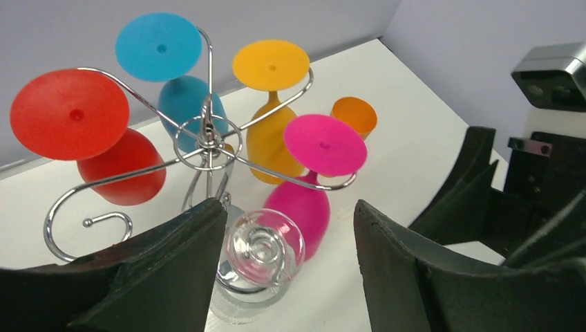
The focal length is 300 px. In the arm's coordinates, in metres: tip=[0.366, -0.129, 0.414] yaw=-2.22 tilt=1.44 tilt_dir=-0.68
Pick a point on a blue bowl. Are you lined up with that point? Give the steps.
Blue bowl: pixel (186, 90)
Going straight down, the gripper lands at: (269, 246)
Gap right in the picture ≈ -0.095 m
Gap up in the picture ≈ 0.178 m
Picture right, in the arm's axes = (cos(yaw), sin(yaw)) = (cos(-2.22), sin(-2.22)) = (-0.605, -0.797)
Picture up, in the arm's axes = (-sin(yaw), cos(yaw)) = (0.797, -0.605)
Move = gap right · picture right + gap up · picture up = -0.095 · (-0.605, -0.797) + 0.178 · (0.797, -0.605) = (0.199, -0.032) m
New position = tip + move = (0.366, -0.129) + (0.199, -0.032) = (0.565, -0.161) m
Distance to move = √(0.199² + (-0.032)²) = 0.202 m
Lined up (within 0.02 m)? 0.202 ≥ 0.02, so no
